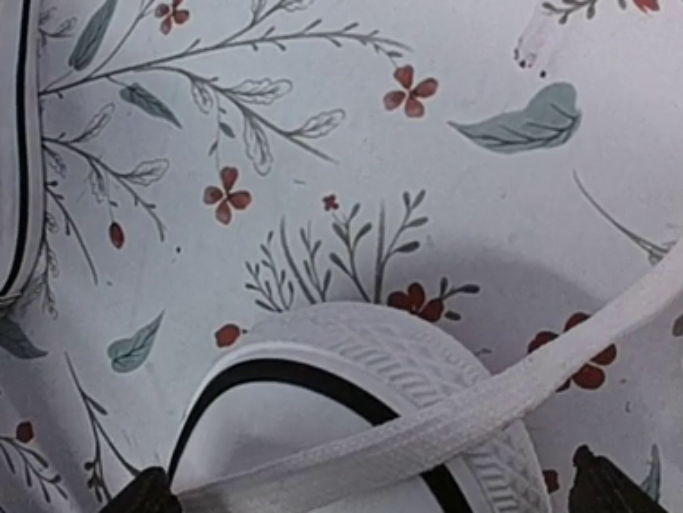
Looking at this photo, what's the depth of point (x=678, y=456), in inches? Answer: Depth: 4.2 in.
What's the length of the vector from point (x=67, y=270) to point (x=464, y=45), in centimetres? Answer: My estimate is 13.8 cm.
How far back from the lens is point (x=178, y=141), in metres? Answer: Somewhere near 0.165 m.
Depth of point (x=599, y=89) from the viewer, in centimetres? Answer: 11.7 cm.
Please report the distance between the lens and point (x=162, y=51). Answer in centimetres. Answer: It's roughly 17.0 cm from the lens.
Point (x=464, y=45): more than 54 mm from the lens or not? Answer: yes
